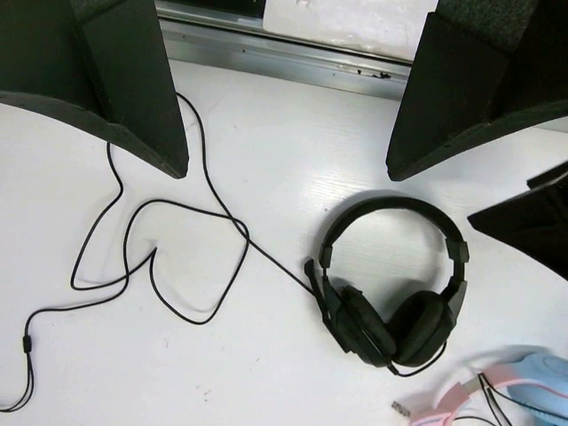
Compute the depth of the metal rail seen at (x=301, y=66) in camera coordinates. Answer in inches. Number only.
15.1

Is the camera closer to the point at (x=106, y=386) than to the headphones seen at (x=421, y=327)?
No

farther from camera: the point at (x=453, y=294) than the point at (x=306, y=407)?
No

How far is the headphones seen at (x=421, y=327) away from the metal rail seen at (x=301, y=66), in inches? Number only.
12.3

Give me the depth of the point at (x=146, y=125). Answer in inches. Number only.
4.0

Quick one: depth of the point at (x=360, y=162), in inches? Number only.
15.8

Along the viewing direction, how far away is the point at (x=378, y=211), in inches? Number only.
16.2

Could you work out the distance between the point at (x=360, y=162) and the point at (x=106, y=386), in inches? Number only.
16.9

